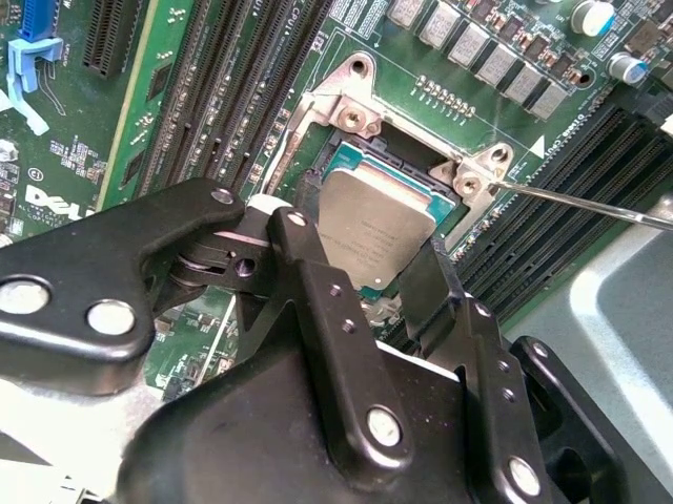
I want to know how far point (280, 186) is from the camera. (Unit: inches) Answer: 5.8 inches, roughly.
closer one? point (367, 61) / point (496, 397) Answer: Point (496, 397) is closest.
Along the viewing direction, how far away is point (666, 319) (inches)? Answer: Approximately 5.5 inches.
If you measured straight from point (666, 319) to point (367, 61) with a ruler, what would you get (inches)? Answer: I get 5.1 inches.
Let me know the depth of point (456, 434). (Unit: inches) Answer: Estimated at 3.1 inches.
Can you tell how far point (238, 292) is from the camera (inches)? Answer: It's 4.5 inches away.
